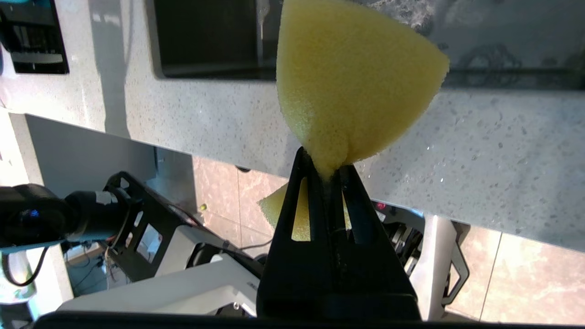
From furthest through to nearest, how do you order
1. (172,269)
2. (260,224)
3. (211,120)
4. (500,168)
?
(260,224)
(172,269)
(211,120)
(500,168)

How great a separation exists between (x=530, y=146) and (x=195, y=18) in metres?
0.44

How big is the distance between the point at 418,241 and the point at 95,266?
11.141 feet

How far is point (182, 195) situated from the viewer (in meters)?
2.03

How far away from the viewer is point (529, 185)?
19.9 cm

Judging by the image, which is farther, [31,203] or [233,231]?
[233,231]

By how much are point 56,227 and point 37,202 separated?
50 millimetres

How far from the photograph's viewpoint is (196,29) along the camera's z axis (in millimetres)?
445

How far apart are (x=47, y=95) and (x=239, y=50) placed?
0.48 m

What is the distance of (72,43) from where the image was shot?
0.53 m

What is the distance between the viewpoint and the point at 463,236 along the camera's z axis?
1.03 metres

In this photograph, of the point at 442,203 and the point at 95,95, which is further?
the point at 95,95

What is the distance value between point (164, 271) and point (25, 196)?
8.93 inches

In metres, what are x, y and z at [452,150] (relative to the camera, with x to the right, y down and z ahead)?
(0.119, -0.011, 0.220)

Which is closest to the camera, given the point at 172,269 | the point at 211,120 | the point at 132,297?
the point at 132,297

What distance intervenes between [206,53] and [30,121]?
87.5 cm

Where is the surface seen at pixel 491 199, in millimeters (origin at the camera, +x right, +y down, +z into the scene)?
(145, 25, 214)

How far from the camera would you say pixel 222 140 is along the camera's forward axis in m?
0.36

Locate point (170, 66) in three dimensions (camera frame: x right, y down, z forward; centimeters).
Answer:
(-18.0, -14.5, 42.8)

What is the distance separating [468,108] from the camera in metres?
0.21

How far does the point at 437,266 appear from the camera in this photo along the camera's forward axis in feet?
2.86

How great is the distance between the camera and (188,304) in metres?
0.33

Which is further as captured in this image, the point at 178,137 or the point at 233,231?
the point at 233,231
